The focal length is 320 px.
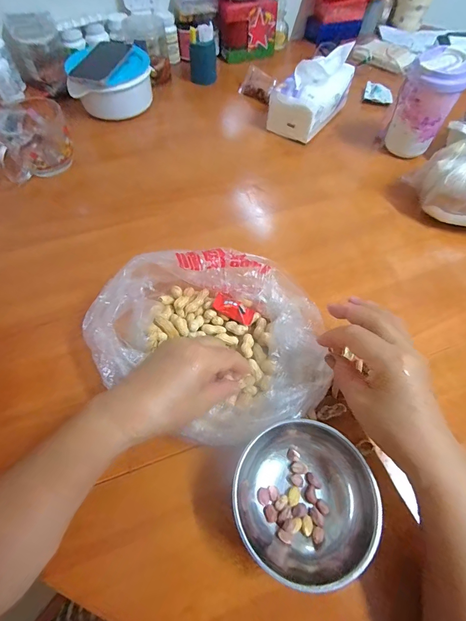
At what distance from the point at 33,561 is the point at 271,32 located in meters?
1.031

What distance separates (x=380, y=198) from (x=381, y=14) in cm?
74.2

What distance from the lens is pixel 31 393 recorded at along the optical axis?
0.358 metres

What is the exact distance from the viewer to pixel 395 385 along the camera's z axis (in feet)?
0.794

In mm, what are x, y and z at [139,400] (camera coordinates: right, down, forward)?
(-76, 73, 257)

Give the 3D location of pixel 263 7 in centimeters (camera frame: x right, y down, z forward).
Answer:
(6.9, -69.0, 72.3)

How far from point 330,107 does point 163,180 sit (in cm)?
33.9

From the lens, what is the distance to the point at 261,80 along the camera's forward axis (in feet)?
2.237

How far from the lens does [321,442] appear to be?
0.300m

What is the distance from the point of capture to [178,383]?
0.267 metres

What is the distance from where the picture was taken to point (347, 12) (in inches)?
32.04

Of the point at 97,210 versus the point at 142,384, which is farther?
the point at 97,210

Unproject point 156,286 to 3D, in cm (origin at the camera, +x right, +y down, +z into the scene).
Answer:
(-9.3, -2.9, 38.6)

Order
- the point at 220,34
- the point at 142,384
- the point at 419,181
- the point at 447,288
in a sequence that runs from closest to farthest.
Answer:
the point at 142,384
the point at 447,288
the point at 419,181
the point at 220,34

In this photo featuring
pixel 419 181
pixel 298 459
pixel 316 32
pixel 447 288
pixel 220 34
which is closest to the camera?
pixel 298 459

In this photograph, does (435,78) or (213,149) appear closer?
(435,78)

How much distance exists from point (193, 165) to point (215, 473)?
1.710 feet

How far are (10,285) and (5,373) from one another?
13.0 centimetres

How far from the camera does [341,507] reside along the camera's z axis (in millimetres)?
274

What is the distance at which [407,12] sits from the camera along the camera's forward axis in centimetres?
85.8

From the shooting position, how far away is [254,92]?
0.691m

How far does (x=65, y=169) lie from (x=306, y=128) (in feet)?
1.436

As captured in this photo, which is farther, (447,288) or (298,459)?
(447,288)
